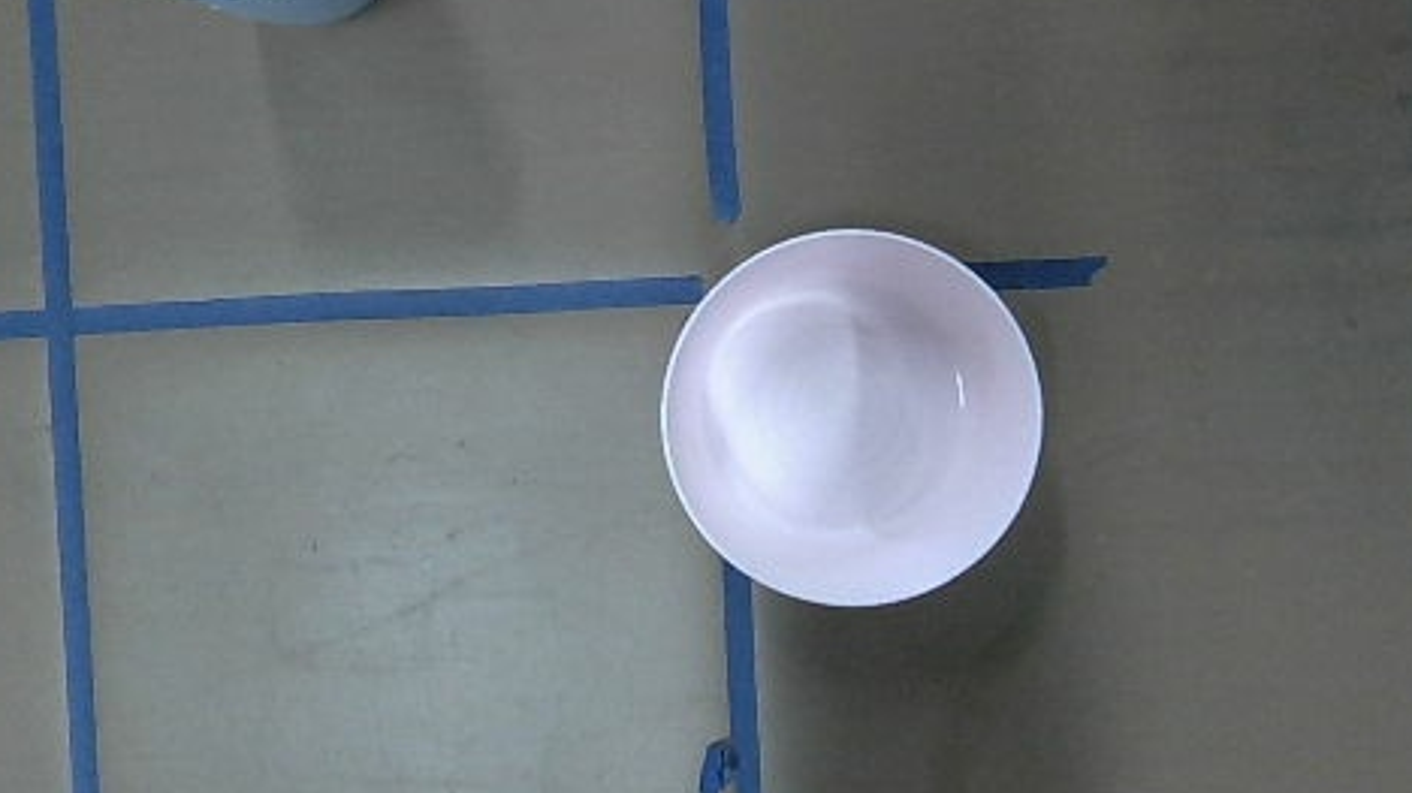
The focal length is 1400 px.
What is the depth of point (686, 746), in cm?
49.4
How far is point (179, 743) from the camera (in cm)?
50.6
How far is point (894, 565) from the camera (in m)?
0.459
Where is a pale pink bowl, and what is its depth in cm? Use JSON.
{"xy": [849, 417], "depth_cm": 48.3}
